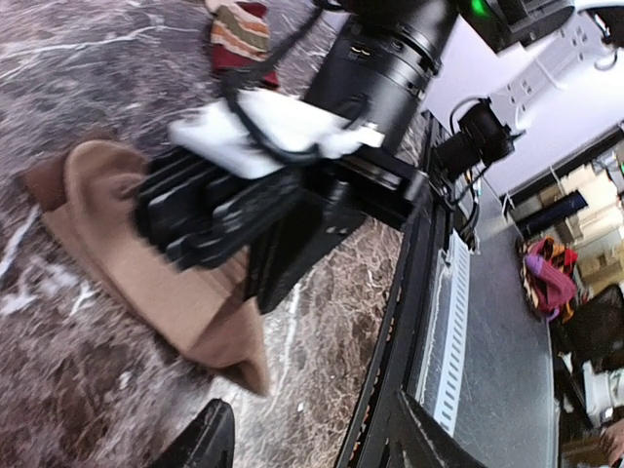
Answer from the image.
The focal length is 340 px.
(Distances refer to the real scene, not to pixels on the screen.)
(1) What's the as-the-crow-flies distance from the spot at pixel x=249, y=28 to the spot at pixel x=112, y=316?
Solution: 0.340 metres
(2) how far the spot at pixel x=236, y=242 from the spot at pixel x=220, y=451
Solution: 0.059 metres
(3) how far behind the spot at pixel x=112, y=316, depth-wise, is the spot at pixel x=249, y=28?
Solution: 0.189 metres
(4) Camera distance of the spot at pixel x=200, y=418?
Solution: 0.073 metres
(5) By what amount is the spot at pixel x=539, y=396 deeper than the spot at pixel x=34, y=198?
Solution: 0.280 metres
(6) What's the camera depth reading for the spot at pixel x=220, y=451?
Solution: 0.075 metres
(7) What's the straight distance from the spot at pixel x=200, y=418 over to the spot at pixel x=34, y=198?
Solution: 0.154 metres
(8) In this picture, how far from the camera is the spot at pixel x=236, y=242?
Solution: 0.094 metres
